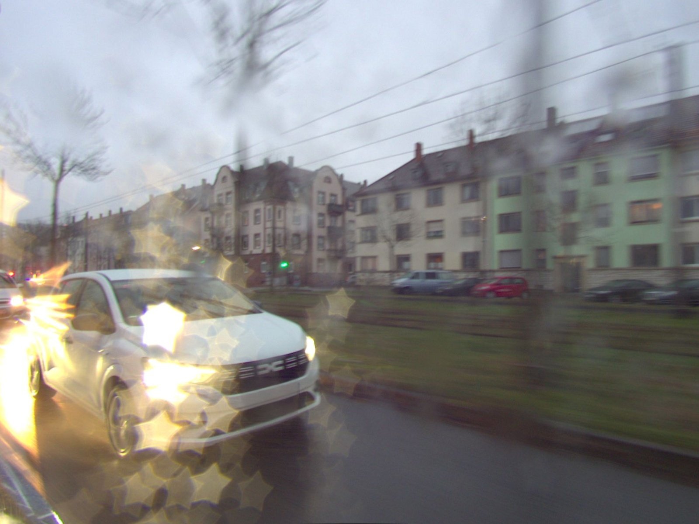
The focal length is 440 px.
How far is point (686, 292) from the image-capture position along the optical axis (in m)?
13.0

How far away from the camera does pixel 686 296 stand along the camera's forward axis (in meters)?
13.1

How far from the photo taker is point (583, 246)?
33.3 metres

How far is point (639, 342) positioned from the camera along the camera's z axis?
7.81 metres

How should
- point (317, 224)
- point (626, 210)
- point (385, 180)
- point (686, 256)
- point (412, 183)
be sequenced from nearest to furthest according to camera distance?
point (686, 256) < point (626, 210) < point (412, 183) < point (385, 180) < point (317, 224)

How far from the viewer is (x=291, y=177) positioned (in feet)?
81.2

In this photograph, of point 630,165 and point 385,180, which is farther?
point 385,180

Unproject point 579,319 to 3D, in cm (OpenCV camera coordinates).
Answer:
(667, 163, 1253)

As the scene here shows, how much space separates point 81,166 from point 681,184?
21825 millimetres

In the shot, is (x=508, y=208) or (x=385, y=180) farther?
(x=385, y=180)

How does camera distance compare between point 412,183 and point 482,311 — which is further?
point 412,183

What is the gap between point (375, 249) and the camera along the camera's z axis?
4725cm

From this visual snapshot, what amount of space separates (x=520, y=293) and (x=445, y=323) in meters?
18.5

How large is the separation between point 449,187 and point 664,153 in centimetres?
1685

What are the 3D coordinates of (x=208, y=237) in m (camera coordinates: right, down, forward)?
(-22.61, -3.84, 70.59)

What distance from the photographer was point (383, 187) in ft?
156

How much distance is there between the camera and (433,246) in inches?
1671

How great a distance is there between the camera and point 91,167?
1830 cm

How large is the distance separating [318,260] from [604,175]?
134ft

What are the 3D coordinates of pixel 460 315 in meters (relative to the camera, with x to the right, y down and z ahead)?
(3.50, 1.64, 13.70)

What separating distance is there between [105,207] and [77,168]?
66.0ft

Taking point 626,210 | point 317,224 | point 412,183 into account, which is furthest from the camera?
point 317,224

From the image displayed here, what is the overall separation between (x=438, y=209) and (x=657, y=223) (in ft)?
58.2
